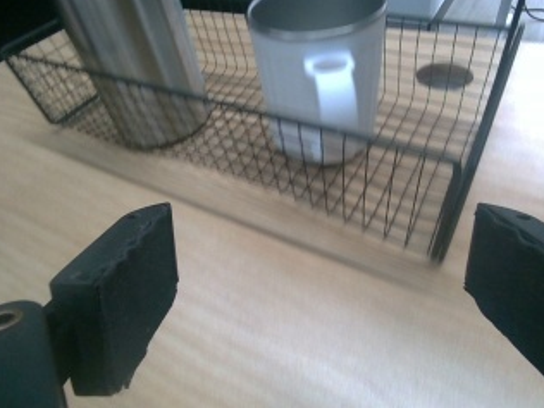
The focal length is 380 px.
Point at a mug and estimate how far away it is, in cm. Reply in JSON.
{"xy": [317, 33], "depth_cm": 20.0}
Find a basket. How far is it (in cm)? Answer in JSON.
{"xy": [395, 190], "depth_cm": 25.6}
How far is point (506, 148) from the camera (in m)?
0.270
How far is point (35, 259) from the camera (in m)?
0.257
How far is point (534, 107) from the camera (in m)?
0.297
